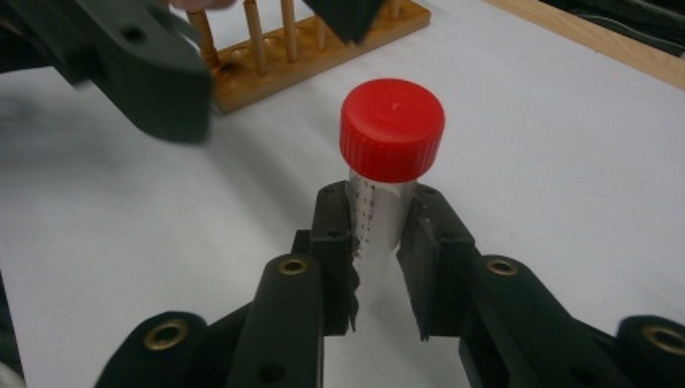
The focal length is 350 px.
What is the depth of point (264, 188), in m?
0.243
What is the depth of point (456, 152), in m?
0.264
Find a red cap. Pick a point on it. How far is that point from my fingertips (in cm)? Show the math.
Where the fingertips would meet: pixel (369, 220), depth ≈ 11.2 cm
Red cap: pixel (393, 113), depth ≈ 6.3 cm
Ahead = object depth - fingertip depth = 6.3 - 11.2 = -4.9 cm
Right of the fingertips ≈ 0.0 cm
Down from the fingertips ≈ -2.3 cm
Total distance = √(ahead² + right² + down²) = √((-4.9)² + 0.0² + (-2.3)²) = 5.4 cm
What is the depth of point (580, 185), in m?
0.246
